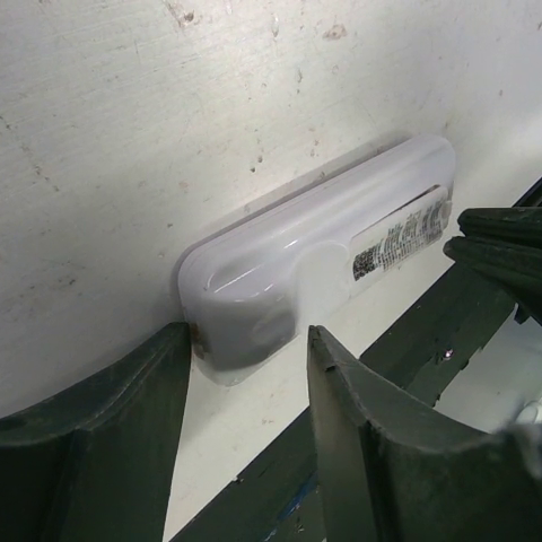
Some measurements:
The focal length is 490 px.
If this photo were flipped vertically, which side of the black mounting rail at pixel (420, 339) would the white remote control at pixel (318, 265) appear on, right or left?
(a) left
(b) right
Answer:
a
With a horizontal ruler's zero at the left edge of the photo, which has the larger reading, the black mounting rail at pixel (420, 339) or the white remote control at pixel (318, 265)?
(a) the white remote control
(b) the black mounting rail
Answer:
b
